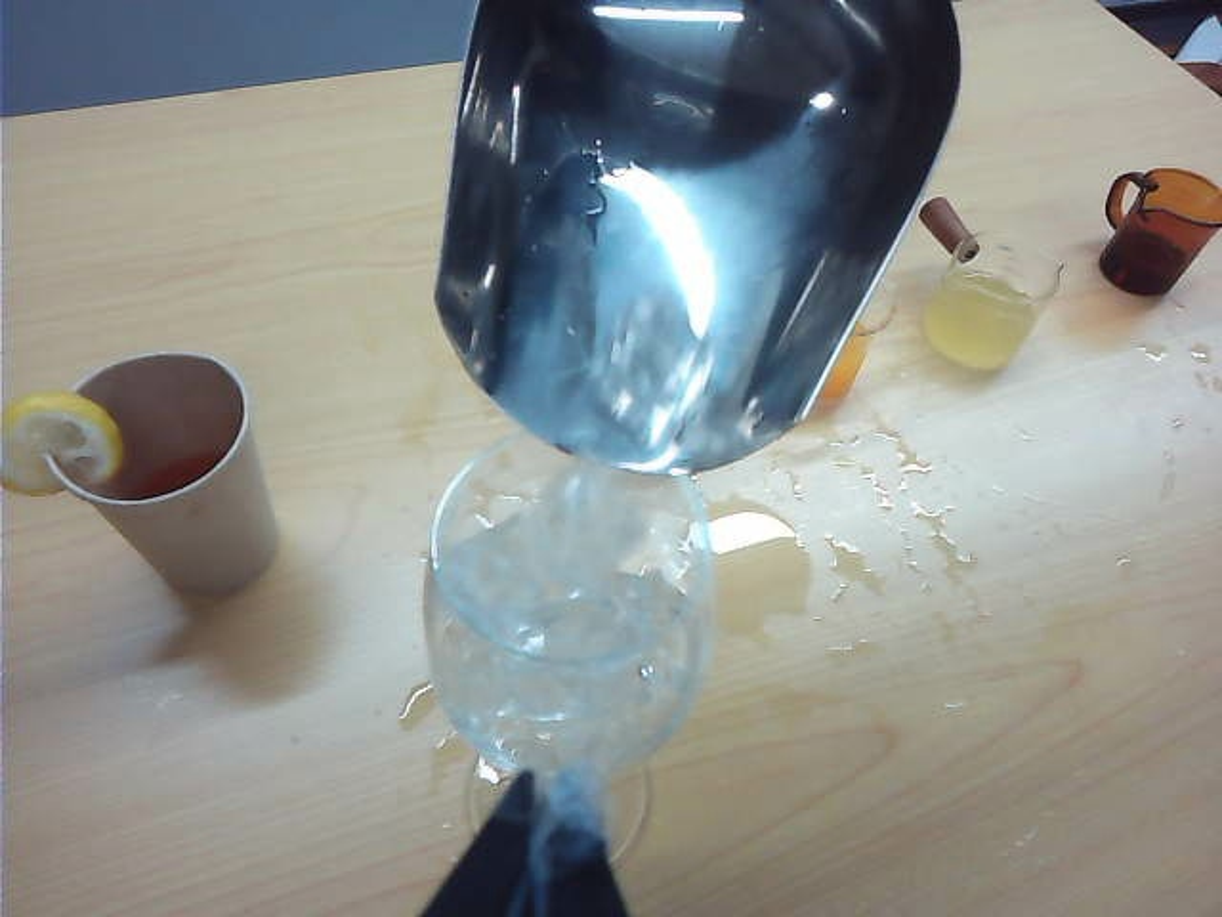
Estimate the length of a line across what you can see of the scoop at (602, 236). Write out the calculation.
Real size: about 10.9 cm
Opposite edges: (443, 236), (898, 236)
Size in pixels = 898 - 443 = 455 px
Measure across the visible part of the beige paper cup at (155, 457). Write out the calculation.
Real size: about 10.3 cm
Opposite edges: (133, 357), (184, 590)
Size in pixels = sqrt((184 - 133)^2 + (590 - 357)^2) = 239 px
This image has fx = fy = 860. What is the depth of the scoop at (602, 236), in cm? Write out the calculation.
Distance from the camera = focal length * real size / size in pixels = 860 * 10.9 / 455 = 20.6 cm
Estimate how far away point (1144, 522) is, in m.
0.465
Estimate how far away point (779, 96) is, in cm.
21.6
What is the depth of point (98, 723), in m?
0.358
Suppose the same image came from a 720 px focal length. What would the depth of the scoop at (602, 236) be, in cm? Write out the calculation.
Distance from the camera = focal length * real size / size in pixels = 720 * 10.9 / 455 = 17.2 cm
